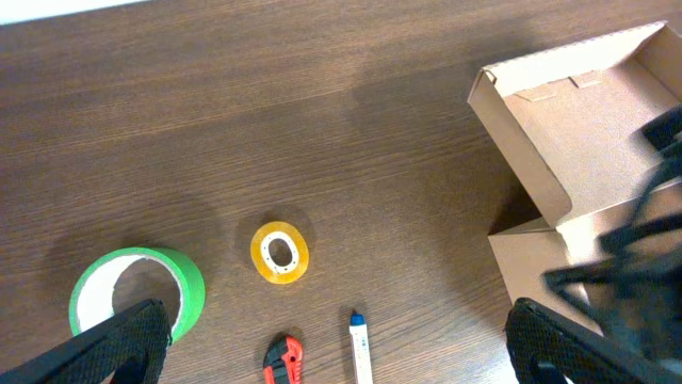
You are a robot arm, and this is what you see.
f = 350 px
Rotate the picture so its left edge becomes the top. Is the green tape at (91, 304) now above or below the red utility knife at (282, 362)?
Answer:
Above
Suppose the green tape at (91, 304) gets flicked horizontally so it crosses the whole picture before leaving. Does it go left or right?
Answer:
Right
